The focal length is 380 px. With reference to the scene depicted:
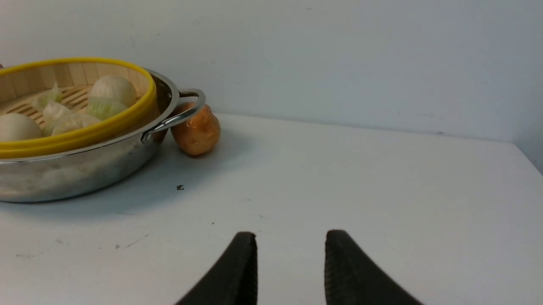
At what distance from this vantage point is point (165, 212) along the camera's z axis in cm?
38.4

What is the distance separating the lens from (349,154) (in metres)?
0.50

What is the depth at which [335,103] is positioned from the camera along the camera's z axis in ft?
1.85

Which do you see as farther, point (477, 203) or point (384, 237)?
point (477, 203)

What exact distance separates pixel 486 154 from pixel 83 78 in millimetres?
554

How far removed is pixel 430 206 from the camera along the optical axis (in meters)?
0.41

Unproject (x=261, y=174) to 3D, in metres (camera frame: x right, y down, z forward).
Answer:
(-0.021, 0.018, 0.450)

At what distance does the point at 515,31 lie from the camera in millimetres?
477

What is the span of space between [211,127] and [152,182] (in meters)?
0.09

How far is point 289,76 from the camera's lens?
55.4 cm

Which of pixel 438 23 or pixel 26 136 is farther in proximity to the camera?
pixel 438 23

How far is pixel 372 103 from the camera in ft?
1.82

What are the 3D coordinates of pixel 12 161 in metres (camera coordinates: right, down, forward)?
(-0.225, 0.001, 0.325)

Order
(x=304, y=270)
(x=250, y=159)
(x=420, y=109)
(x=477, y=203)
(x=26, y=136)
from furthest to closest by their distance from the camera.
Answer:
1. (x=420, y=109)
2. (x=250, y=159)
3. (x=477, y=203)
4. (x=26, y=136)
5. (x=304, y=270)

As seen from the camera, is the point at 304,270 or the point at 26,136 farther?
the point at 26,136

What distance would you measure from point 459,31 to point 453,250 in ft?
0.93

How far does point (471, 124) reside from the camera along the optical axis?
0.55 meters

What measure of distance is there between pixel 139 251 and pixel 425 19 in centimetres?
42.5

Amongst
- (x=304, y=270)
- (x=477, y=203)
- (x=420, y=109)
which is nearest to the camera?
(x=304, y=270)

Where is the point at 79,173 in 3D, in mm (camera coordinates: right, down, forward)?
(-188, 13, 362)

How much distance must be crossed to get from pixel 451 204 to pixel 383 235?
0.337 feet

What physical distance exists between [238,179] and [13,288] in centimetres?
22.7

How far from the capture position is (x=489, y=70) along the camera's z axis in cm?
50.6
